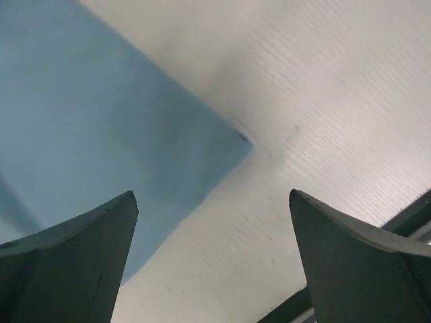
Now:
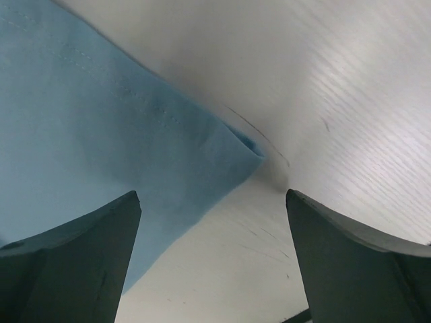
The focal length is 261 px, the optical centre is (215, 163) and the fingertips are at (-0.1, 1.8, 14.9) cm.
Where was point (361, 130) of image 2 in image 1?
[321, 132]
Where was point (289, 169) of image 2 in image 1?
[271, 161]
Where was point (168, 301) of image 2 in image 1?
[168, 290]
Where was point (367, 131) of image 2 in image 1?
[324, 132]
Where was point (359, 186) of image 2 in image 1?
[323, 175]
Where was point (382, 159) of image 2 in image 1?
[337, 154]
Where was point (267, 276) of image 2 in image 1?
[256, 261]
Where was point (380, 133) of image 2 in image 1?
[333, 134]
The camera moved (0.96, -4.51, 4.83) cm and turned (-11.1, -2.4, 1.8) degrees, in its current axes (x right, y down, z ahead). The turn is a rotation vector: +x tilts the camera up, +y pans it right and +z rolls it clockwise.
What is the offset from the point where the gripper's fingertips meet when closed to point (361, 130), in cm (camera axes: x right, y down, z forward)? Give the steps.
Match in image 1: (321, 132)
Lens distortion: small
With the camera's turn undone = (321, 132) rotated by (11.1, 2.4, -1.8) degrees = (337, 74)
Disparity in y = 74 − 130 = -56 px
Pixels from centre = 74 − 163 = -89 px
Depth = (focal length × move down − pixels from centre × move ahead) ÷ disparity = (261 × (-4.51) − (-89) × 4.83) ÷ (-56) = (-1177.11 − (-429.87)) ÷ (-56) = -747.24 ÷ (-56) = 13.3 cm
Right of the camera = (x − centre x) × depth ÷ focal length = (361 − 215) × 13.3 ÷ 261 = 7.4 cm
Down from the camera = (y − centre y) × depth ÷ focal length = (130 − 163) × 13.3 ÷ 261 = -1.7 cm
From the fingertips = (right, down, depth) − fingertips = (7.4, -1.7, 13.3) − (-0.1, 1.8, 14.9) = (7.5, -3.5, -1.6) cm
Between the fingers? no
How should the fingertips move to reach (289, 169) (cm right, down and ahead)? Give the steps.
Match in image 1: (271, 161)
Lens distortion: small
With the camera's turn undone = (271, 161) rotated by (11.1, 2.4, -1.8) degrees = (283, 107)
Disparity in y = 107 − 169 = -62 px
Pixels from centre = 107 − 163 = -56 px
Depth = (focal length × move down − pixels from centre × move ahead) ÷ disparity = (261 × (-4.51) − (-56) × 4.83) ÷ (-62) = (-1177.11 − (-270.48)) ÷ (-62) = -906.63 ÷ (-62) = 14.6 cm
Right of the camera = (x − centre x) × depth ÷ focal length = (289 − 215) × 14.6 ÷ 261 = 4.1 cm
Down from the camera = (y − centre y) × depth ÷ focal length = (169 − 163) × 14.6 ÷ 261 = 0.3 cm
From the fingertips = (right, down, depth) − fingertips = (4.1, 0.3, 14.6) − (-0.1, 1.8, 14.9) = (4.2, -1.5, -0.3) cm
Between the fingers? maybe
